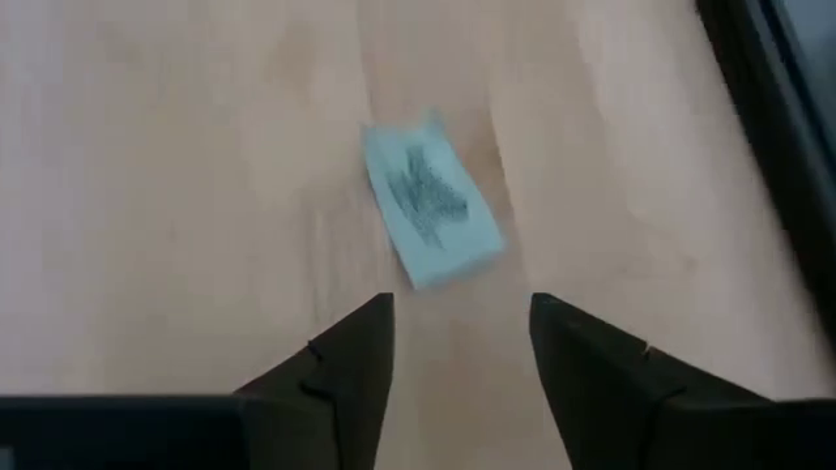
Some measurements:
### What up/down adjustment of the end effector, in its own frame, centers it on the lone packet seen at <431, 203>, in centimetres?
1.5 cm up

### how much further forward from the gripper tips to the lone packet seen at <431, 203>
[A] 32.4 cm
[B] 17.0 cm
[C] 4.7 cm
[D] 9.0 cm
[C] 4.7 cm

